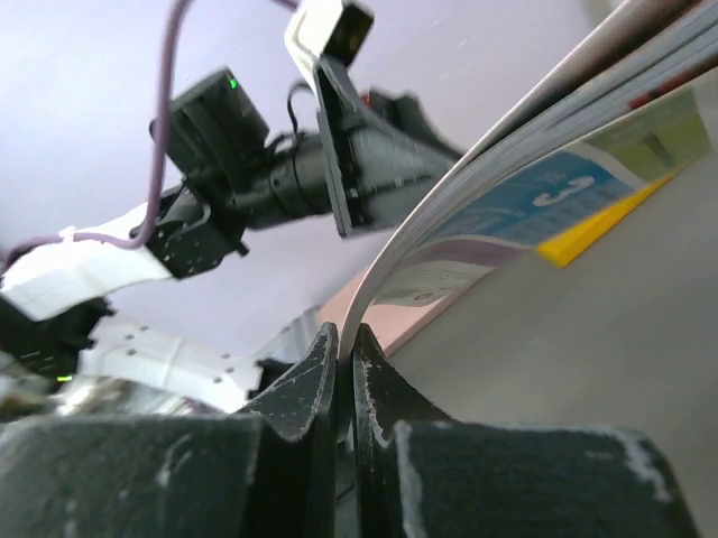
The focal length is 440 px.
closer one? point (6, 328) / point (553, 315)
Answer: point (6, 328)
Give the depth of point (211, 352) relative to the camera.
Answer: 54.4 centimetres
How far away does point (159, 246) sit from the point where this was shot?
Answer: 35.2 centimetres
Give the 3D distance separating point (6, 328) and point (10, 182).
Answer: 35.7 centimetres
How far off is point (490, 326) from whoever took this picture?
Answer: 57.1 centimetres
